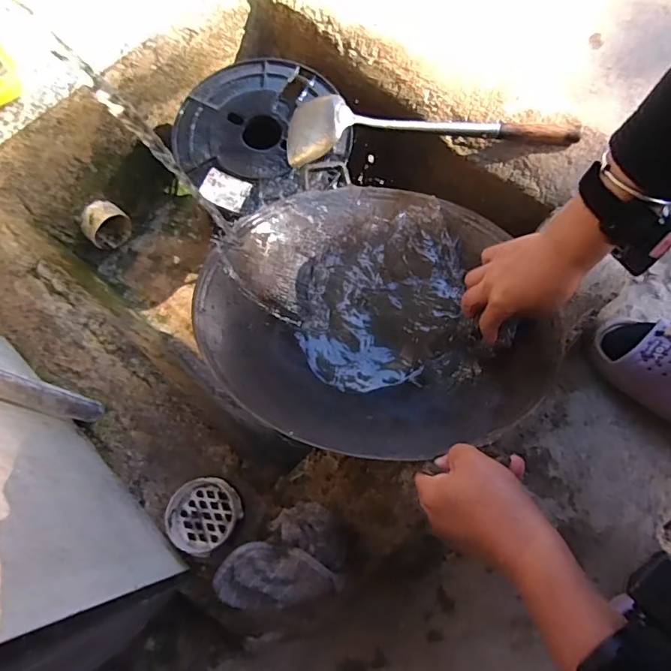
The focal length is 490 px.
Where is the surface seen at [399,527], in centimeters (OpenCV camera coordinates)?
(6.9, 20.6, 52.7)

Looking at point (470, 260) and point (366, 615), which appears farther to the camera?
point (470, 260)

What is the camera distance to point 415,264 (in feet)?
1.998

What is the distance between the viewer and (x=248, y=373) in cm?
47.4

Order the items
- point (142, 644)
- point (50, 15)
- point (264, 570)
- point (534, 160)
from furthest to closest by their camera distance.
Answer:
point (50, 15) → point (534, 160) → point (142, 644) → point (264, 570)

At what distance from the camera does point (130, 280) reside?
0.890 meters

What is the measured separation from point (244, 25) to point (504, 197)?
51.8 centimetres

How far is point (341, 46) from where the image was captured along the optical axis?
763mm

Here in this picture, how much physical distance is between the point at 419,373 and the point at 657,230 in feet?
0.849

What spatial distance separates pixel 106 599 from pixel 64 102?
671 millimetres

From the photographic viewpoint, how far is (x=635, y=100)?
0.757 meters

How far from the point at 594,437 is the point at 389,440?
0.325 meters

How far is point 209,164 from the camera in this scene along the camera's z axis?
721 millimetres

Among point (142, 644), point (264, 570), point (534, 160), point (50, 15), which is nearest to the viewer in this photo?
point (264, 570)

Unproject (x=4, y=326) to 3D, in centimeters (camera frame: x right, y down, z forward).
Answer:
(-40.2, -1.1, 59.4)

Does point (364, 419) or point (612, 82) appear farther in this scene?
point (612, 82)

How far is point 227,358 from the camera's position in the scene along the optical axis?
18.58 inches

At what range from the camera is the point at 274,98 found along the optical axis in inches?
29.53

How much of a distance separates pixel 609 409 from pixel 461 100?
1.564 feet

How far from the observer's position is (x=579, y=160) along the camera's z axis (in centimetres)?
67.6

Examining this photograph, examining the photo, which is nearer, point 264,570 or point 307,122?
point 264,570

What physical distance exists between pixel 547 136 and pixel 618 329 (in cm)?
27.5

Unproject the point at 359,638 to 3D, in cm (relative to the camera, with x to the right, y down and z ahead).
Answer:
(2.6, 33.5, 54.1)
